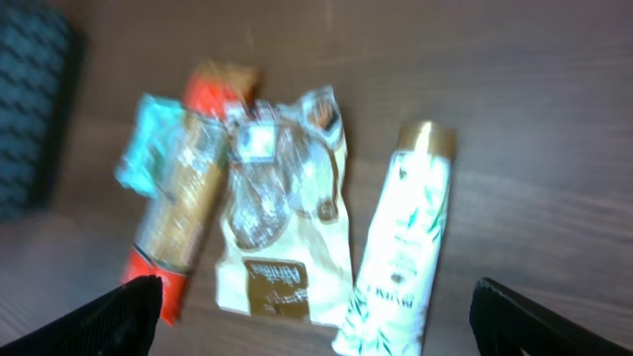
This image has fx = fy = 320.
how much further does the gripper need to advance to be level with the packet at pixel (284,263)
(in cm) 18.6cm.
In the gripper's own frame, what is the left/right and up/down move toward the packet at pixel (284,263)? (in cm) Left by 3.1cm, down by 14.3cm.
